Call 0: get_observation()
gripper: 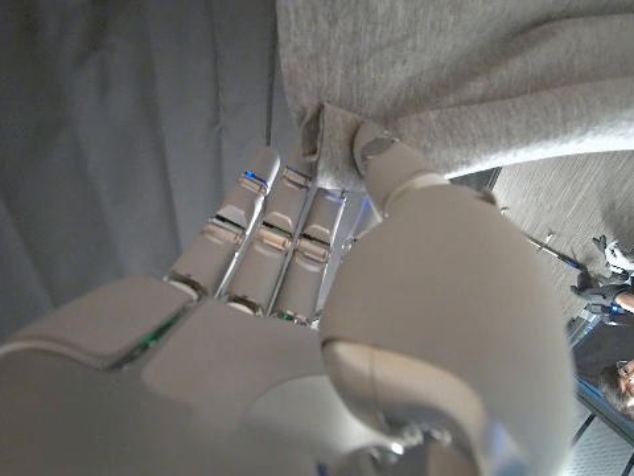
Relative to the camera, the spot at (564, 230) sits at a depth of 168.8 centimeters.
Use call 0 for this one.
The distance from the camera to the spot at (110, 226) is 46.7 centimeters.
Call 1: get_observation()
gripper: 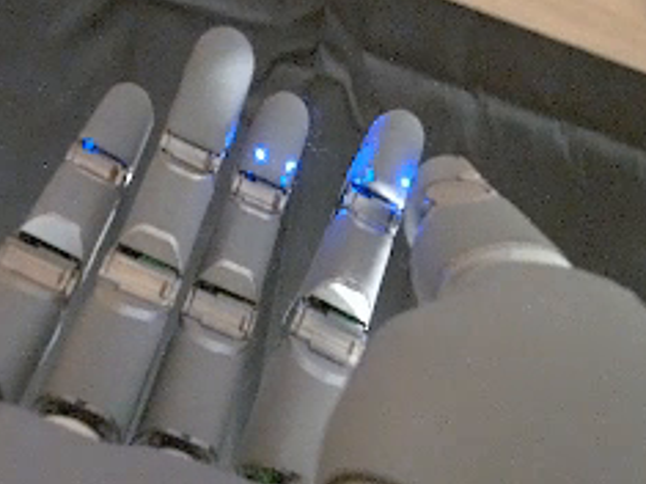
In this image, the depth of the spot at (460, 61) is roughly 41.5 centimeters.
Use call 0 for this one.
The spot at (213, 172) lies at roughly 50.1 centimeters from the camera.
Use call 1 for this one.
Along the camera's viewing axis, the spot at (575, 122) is 47.1 centimeters out.
